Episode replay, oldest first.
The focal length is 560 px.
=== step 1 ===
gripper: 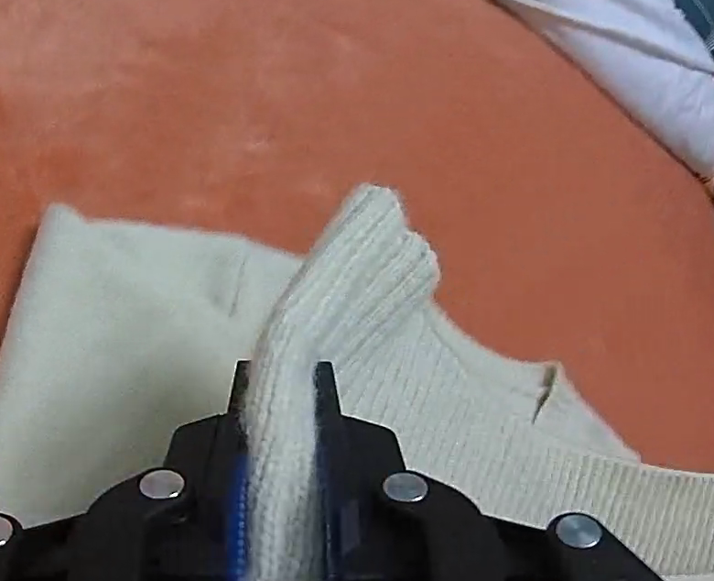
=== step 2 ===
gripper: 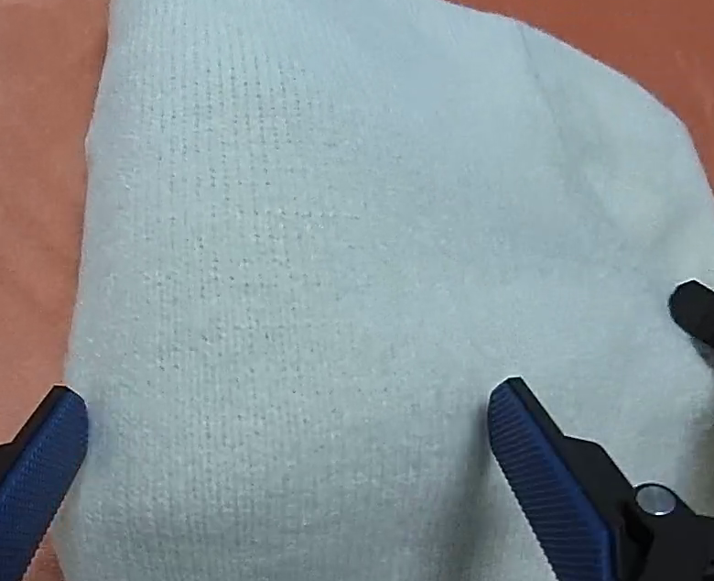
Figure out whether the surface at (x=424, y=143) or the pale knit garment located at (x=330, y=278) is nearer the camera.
the pale knit garment located at (x=330, y=278)
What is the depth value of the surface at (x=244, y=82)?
14.5 cm
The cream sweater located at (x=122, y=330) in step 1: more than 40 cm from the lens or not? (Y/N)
N
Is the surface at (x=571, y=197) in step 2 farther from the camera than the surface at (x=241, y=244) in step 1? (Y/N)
N
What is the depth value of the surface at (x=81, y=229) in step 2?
18.8 cm
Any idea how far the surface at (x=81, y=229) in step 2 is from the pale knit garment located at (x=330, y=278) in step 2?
10.9 cm
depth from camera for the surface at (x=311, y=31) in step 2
16.3 cm
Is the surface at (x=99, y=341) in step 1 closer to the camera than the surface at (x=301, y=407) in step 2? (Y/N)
N
